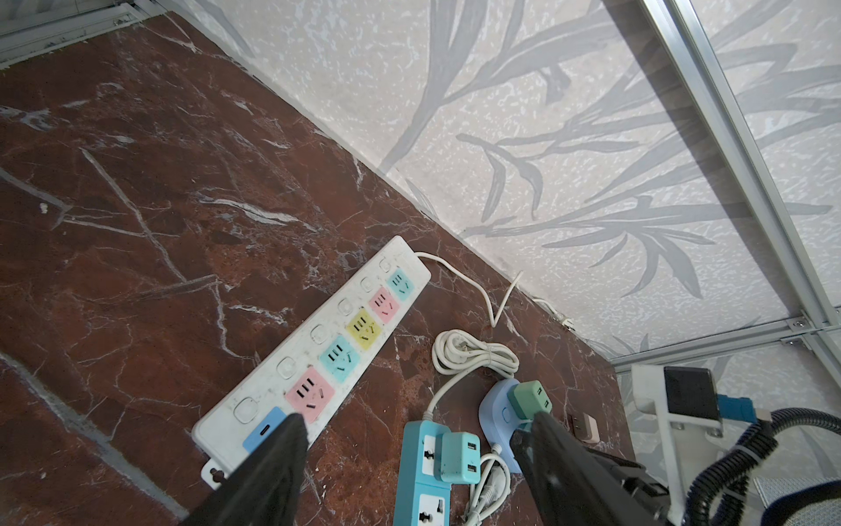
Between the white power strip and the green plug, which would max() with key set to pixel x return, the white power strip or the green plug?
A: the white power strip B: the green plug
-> B
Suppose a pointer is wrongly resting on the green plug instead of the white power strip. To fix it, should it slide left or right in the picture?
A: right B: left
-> B
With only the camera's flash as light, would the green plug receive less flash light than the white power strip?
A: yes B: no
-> A
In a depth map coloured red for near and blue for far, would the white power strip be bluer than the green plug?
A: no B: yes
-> A
